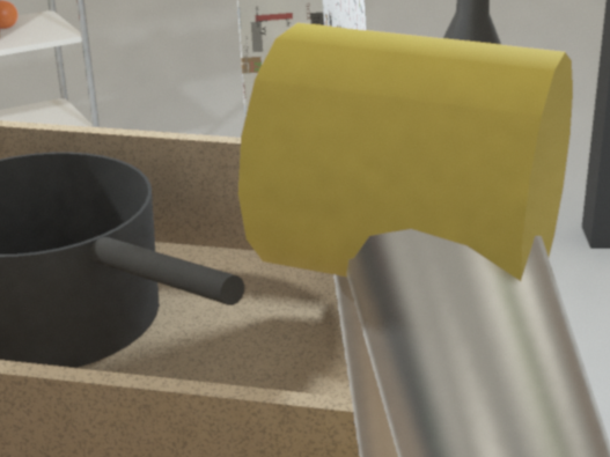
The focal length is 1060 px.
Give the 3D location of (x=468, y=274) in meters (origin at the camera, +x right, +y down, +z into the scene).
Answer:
(0.052, 0.015, 0.335)

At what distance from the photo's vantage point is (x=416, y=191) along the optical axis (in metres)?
0.34

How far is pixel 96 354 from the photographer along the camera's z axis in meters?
0.91

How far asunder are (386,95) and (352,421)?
0.36 meters

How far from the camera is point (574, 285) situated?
2440 millimetres

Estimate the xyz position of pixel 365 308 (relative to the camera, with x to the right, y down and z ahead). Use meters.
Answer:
(0.020, 0.027, 0.356)

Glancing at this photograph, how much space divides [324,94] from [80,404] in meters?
0.41

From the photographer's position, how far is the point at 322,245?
361 millimetres

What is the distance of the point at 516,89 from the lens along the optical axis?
33.3 cm

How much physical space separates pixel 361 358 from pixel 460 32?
24.50 inches

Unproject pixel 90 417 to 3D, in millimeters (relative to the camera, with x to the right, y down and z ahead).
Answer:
(-139, 123, 703)

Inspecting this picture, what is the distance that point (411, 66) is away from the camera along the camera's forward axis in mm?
348

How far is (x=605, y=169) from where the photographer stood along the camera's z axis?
2484 millimetres

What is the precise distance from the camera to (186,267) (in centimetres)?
77.7

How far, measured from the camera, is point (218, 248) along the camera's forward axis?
1.08m

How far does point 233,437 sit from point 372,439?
0.25 metres
